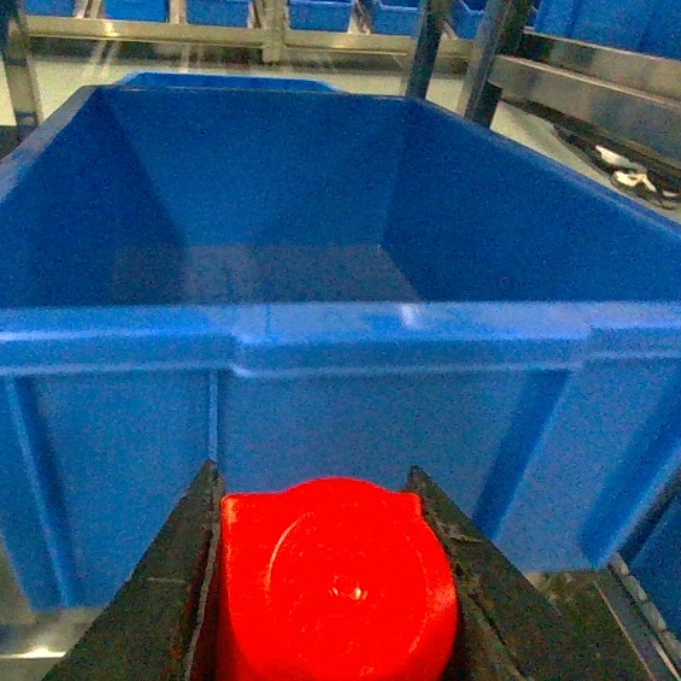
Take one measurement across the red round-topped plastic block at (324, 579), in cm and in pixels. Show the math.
Actual size ≈ 2.9 cm
Opposite edges: (223, 579), (453, 579)
Apparent size = 453 − 223 = 230 px
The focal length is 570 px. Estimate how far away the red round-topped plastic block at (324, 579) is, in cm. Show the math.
Depth = focal length × actual size ÷ apparent size = 570 × 2.9 ÷ 230 = 7.2 cm
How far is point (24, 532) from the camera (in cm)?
23.6
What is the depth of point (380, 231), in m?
0.676
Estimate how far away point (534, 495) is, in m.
0.259
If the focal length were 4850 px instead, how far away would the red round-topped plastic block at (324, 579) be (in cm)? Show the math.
Depth = focal length × actual size ÷ apparent size = 4850 × 2.9 ÷ 230 = 61.2 cm
